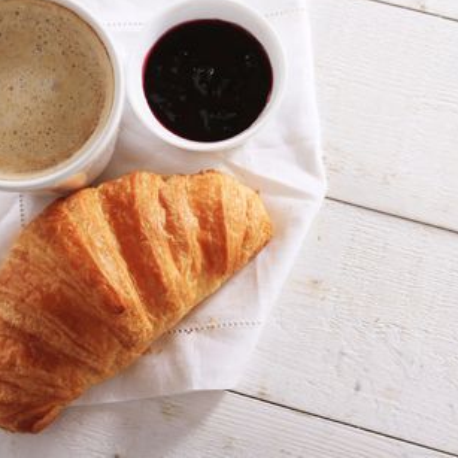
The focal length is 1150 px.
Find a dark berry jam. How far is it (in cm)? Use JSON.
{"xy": [208, 79], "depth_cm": 53.7}
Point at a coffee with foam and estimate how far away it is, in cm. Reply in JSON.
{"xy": [18, 88], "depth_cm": 50.6}
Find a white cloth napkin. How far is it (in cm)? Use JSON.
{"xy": [136, 148], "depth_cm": 57.4}
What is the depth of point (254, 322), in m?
0.569
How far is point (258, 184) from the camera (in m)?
0.574
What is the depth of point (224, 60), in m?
0.544
